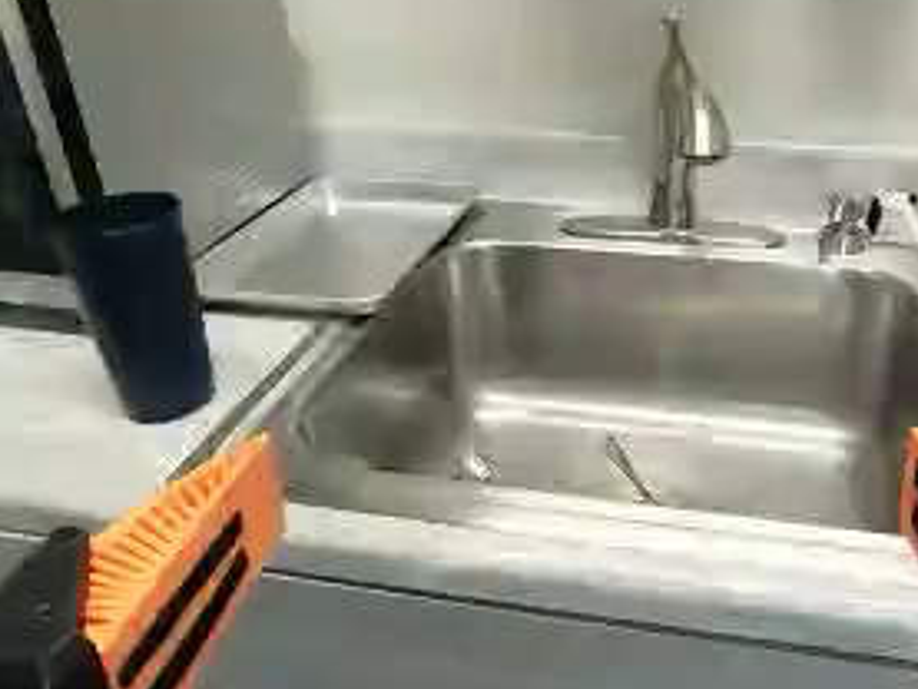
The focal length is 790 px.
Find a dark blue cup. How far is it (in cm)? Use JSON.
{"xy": [140, 309], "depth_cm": 57.6}
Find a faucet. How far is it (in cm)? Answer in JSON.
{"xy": [684, 144], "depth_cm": 69.7}
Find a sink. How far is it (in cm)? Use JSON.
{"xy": [637, 379], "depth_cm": 93.8}
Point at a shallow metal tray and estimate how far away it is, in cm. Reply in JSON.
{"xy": [339, 246], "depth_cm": 91.3}
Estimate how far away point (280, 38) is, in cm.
93.8
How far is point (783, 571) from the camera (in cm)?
48.1
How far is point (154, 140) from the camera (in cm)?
73.9
